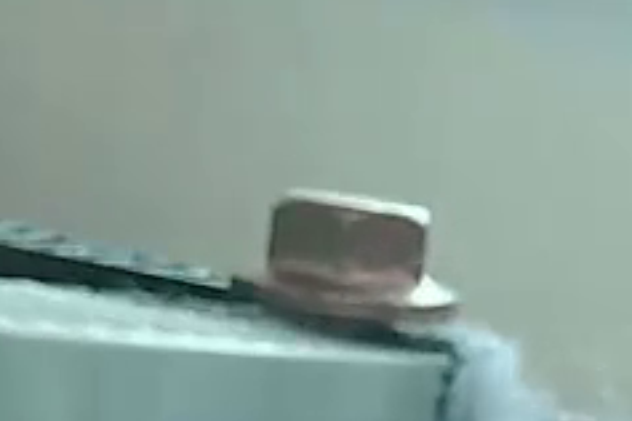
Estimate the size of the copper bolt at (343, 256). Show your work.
Physical size ≈ 1.5 cm
Edge pixels: (270, 246), (426, 268)
Size in the image = √((426 − 270)² + (268 − 246)²) = 158 px
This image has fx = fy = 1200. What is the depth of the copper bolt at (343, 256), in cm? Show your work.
Distance = focal length × physical size / size in the image = 1200 × 1.5 / 158 = 11.4 cm
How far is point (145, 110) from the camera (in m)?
0.620
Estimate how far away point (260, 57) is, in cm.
57.0
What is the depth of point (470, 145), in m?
0.518
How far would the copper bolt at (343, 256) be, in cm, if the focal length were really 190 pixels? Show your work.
Distance = focal length × physical size / size in the image = 190 × 1.5 / 158 = 1.8 cm
